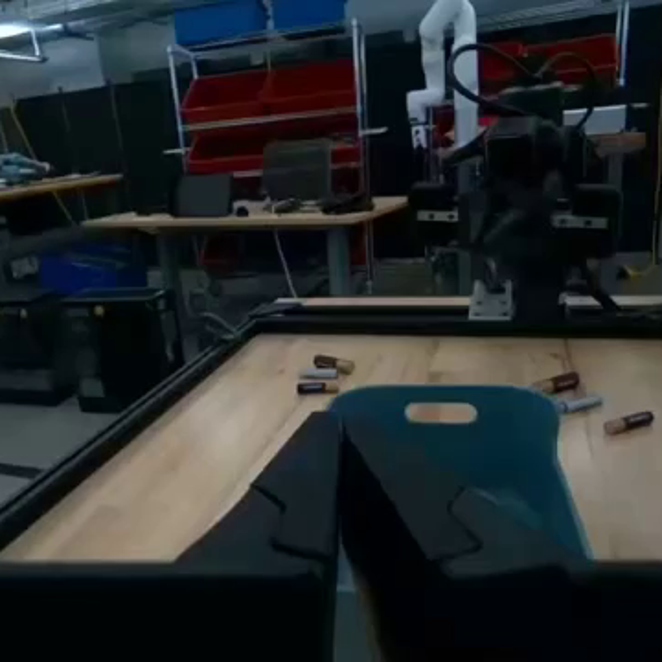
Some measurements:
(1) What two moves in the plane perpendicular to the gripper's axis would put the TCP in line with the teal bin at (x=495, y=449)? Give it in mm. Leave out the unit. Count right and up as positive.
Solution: (134, -154)
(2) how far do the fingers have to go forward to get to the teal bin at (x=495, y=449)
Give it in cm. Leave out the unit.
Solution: 25.6
